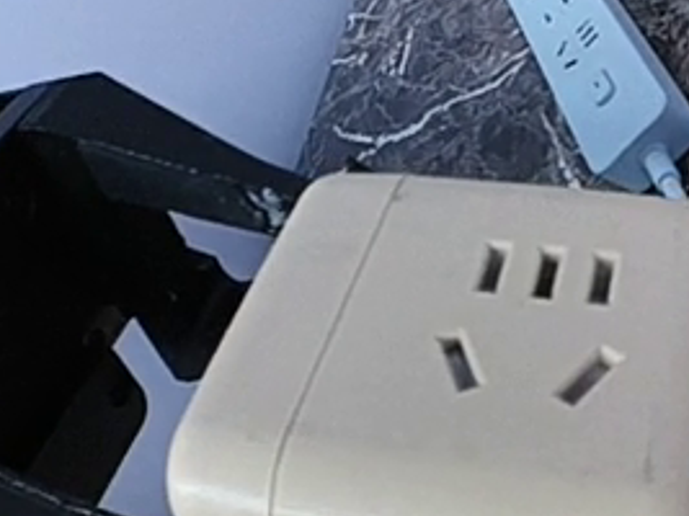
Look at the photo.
Is the camera closer to the spot at pixel (323, 27) than to the spot at pixel (290, 390)? Write 1 for yes and 0 for no. 0
How far is the spot at pixel (290, 390) away from the spot at pixel (104, 119)? Around 81 mm
I need to know which is nearer the camera, the spot at pixel (618, 439) or the spot at pixel (140, 101). The spot at pixel (618, 439)
Estimate how far from the lens the spot at pixel (86, 408) is. Around 171 mm
Give the depth of the spot at pixel (566, 416) relative to the camera. Around 82 mm
What is the distance between the camera and the spot at pixel (104, 119)? Around 154 mm
What distance separates the spot at pixel (140, 101) from the spot at pixel (618, 439)? Around 111 mm
